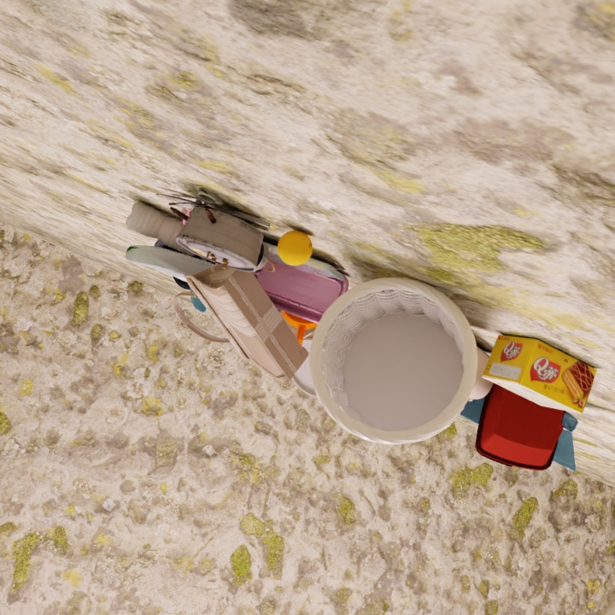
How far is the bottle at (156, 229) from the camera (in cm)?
116.7
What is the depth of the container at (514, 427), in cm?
120.1
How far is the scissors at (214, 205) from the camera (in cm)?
95.7
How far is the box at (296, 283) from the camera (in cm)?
105.1
